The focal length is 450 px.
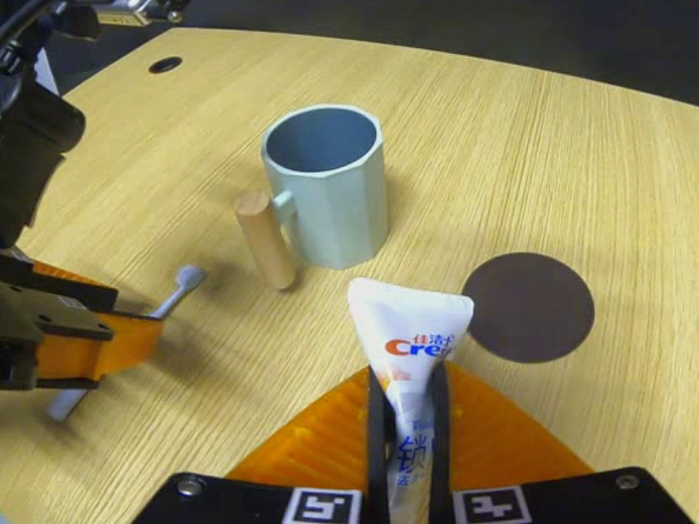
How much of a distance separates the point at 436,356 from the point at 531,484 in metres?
0.071

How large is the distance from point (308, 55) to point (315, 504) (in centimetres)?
46.1

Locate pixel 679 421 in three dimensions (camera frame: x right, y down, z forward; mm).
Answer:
(157, 102, 163)

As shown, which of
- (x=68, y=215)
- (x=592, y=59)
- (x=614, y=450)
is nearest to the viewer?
(x=614, y=450)

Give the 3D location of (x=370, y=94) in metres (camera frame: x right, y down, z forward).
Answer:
(0.016, -0.164, 0.358)

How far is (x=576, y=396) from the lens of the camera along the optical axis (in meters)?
0.184

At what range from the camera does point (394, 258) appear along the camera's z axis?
0.810ft

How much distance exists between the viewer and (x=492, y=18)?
0.360 meters

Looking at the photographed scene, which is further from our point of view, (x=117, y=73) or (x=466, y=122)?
(x=117, y=73)

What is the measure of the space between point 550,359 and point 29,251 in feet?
1.154

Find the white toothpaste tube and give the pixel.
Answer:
(408, 330)

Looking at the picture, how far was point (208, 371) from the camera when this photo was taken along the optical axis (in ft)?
0.710

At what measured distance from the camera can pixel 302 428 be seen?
0.112 meters

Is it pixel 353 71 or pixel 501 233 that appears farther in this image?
pixel 353 71

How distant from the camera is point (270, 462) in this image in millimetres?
95

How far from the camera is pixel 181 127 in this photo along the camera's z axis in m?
0.351

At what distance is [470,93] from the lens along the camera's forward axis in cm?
34.9

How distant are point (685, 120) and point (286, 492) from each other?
1.462ft
